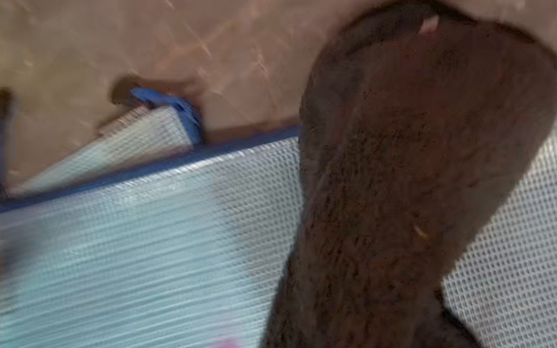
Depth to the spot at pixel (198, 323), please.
Approximately 23.2 cm.
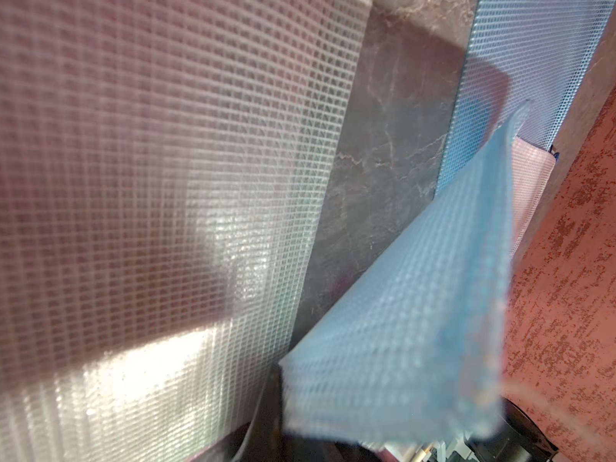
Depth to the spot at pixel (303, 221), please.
Approximately 11.0 cm.
